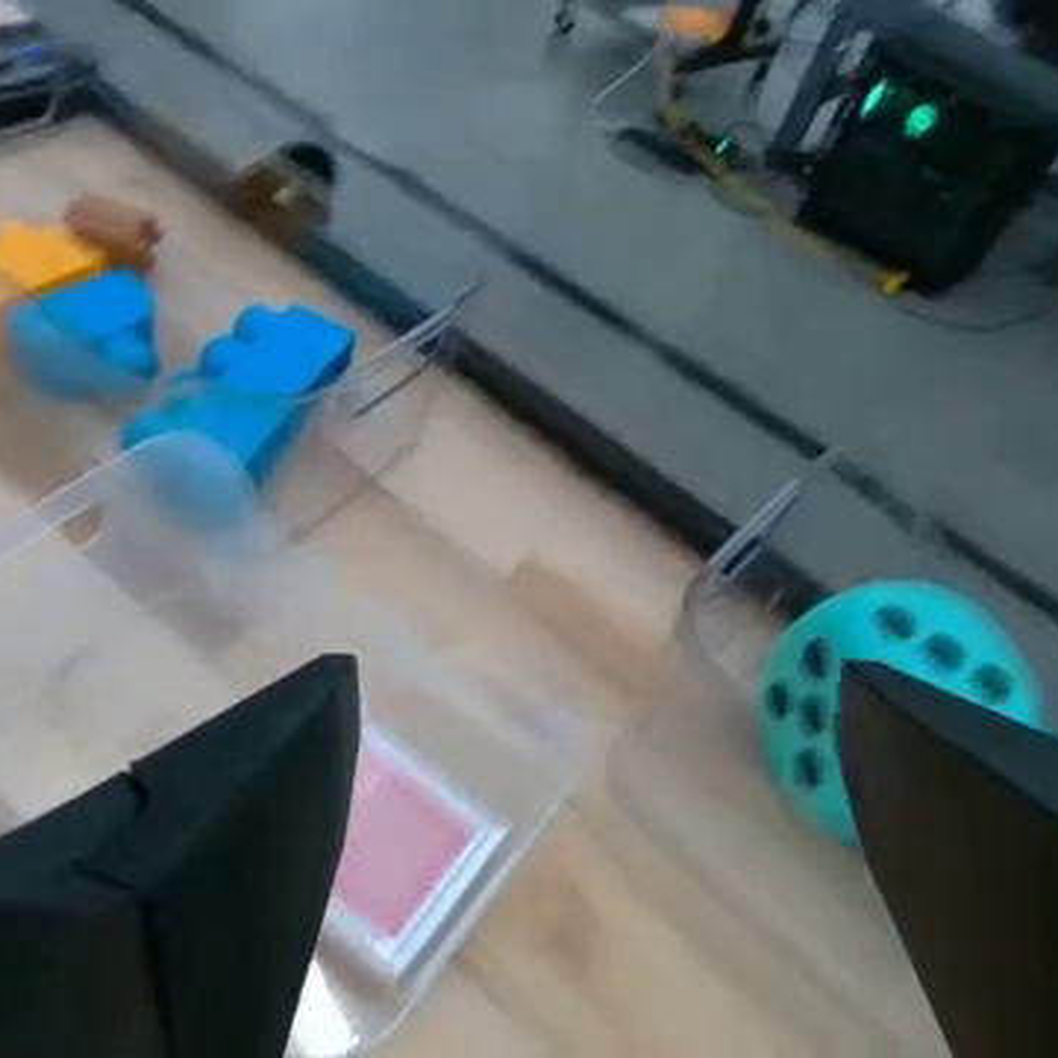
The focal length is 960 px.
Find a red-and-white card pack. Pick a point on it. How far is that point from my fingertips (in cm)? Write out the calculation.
Where the fingertips would meet: pixel (603, 696), depth ≈ 10.9 cm
Red-and-white card pack: pixel (424, 836), depth ≈ 36.6 cm
Ahead = object depth - fingertip depth = 36.6 - 10.9 = 25.7 cm
Right of the fingertips ≈ -4.3 cm
Down from the fingertips ≈ 9.7 cm
Distance = √(ahead² + right² + down²) = √(25.7² + (-4.3)² + 9.7²) = 27.8 cm
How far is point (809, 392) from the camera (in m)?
2.253
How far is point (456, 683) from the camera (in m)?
0.415
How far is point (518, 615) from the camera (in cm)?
44.9
